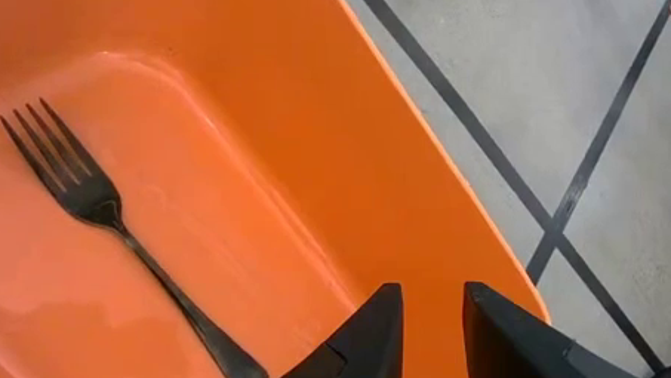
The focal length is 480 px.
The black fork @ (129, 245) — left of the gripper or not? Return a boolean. True
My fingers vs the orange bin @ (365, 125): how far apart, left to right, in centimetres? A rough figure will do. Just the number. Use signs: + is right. -2
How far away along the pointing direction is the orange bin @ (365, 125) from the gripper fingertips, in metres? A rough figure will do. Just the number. 0.12
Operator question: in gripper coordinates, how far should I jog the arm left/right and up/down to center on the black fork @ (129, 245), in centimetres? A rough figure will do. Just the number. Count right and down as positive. [-14, 4]
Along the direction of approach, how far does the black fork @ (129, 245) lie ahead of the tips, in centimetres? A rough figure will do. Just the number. 12
